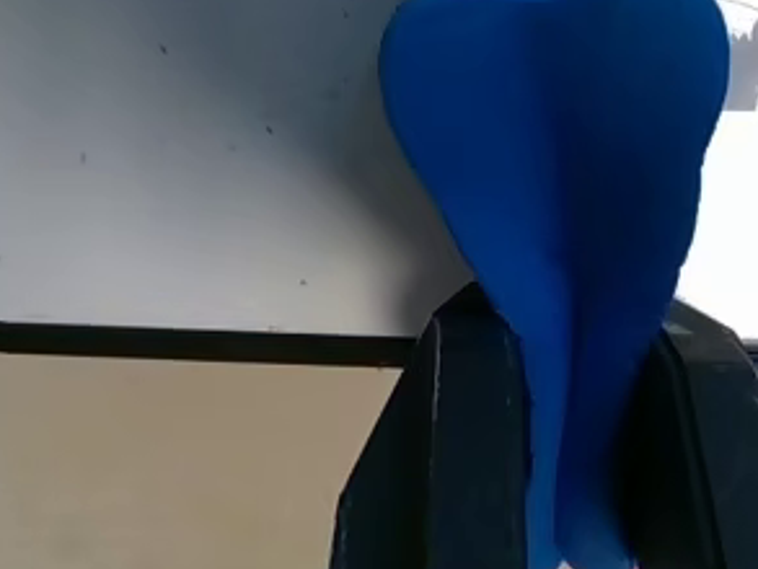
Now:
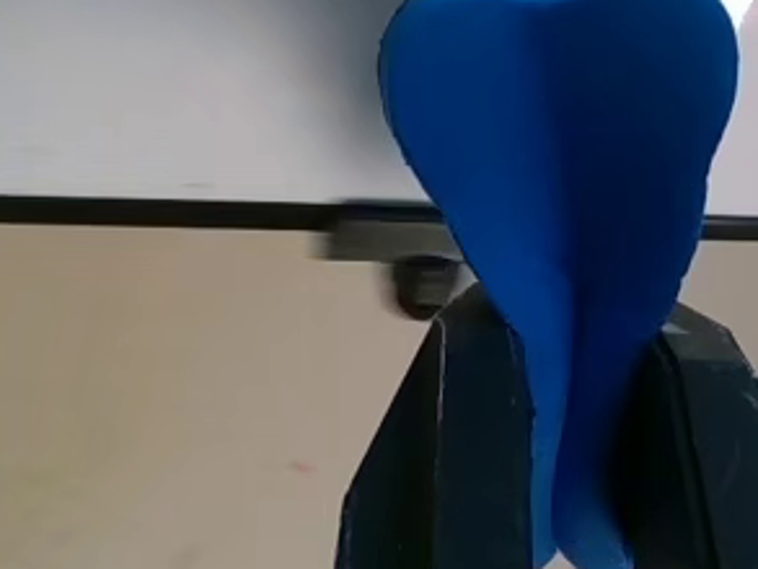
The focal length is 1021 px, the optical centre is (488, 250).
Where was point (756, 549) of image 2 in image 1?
on the gripper
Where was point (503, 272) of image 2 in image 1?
moved
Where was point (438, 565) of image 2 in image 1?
on the gripper
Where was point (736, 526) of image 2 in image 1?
on the gripper
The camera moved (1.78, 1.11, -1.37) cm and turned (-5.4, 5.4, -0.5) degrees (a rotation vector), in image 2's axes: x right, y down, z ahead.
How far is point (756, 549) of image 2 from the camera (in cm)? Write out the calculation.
In image 1: it moves with the camera, so can't triangulate
Estimated depth: about 8.3 cm
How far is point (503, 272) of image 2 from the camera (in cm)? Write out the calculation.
In image 1: it moved, so can't triangulate
Estimated depth: about 10.6 cm
